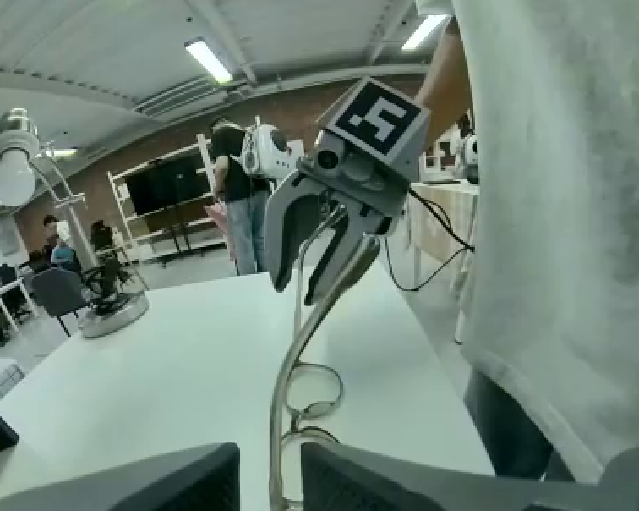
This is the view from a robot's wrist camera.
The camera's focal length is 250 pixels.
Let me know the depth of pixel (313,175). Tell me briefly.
About 23.6 cm from the camera.
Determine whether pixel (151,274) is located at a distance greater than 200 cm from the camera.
Yep.
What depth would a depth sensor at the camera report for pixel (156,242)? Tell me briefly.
Roughly 418.1 cm from the viewpoint.
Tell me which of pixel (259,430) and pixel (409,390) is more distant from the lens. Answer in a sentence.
Pixel (409,390) is farther.
